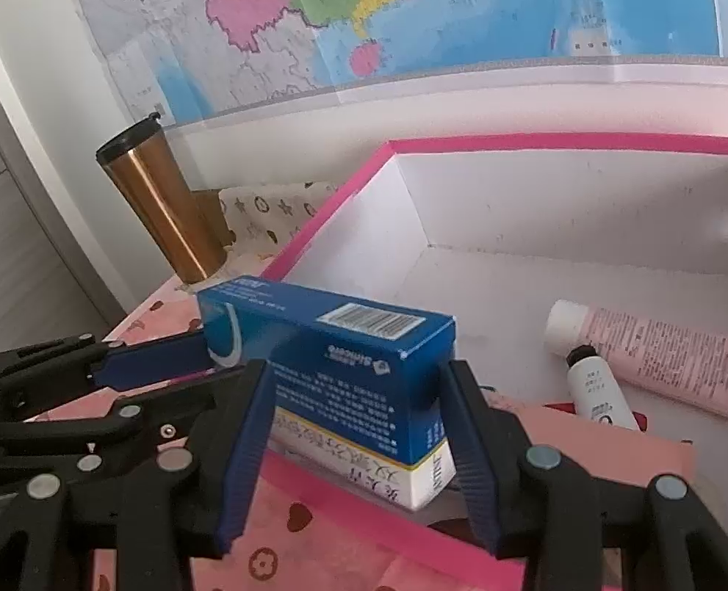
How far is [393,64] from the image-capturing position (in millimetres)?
327

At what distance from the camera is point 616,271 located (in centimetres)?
29.0

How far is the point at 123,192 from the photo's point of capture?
0.439 meters

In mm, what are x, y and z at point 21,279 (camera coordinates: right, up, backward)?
(-1048, 27, -1100)

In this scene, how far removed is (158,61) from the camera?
0.491 metres

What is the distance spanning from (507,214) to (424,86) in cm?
11.9

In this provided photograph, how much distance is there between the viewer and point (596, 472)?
153 mm

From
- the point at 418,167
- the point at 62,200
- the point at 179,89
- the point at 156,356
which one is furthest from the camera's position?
the point at 62,200

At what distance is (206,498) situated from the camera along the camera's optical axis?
0.072 meters

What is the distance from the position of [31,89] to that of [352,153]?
3.438 ft

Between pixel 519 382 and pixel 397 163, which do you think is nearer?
pixel 519 382

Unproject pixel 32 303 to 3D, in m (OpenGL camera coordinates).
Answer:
(-1.031, -0.047, -1.140)

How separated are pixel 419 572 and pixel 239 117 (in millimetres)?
477

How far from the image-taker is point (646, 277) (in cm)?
27.3

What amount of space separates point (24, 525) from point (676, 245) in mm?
341

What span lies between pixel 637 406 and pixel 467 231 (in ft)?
0.635

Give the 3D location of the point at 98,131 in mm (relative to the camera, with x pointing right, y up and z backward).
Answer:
(-541, 324, -764)

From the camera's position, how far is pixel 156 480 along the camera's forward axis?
0.232ft

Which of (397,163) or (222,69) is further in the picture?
(222,69)

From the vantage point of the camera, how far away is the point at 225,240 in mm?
556

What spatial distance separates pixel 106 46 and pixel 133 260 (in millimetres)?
748

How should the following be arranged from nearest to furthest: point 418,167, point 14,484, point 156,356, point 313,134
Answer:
1. point 14,484
2. point 156,356
3. point 418,167
4. point 313,134

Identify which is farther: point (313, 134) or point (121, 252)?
point (121, 252)
